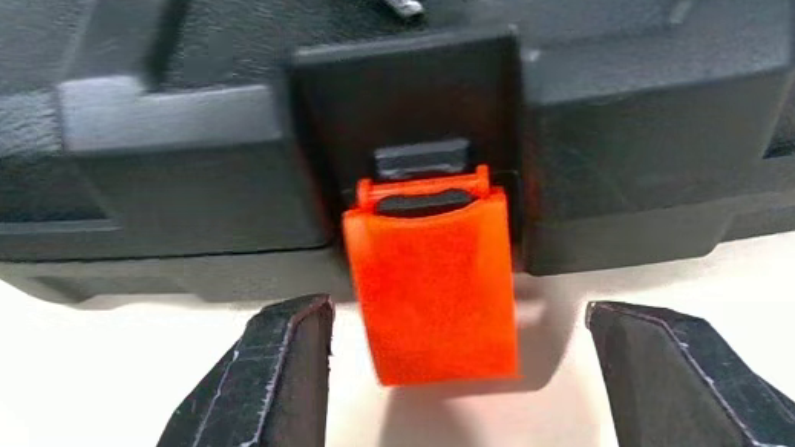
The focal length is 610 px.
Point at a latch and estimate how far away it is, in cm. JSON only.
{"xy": [434, 288], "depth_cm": 10.1}
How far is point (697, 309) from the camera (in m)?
0.122
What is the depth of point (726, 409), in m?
0.067
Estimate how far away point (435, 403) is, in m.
0.122
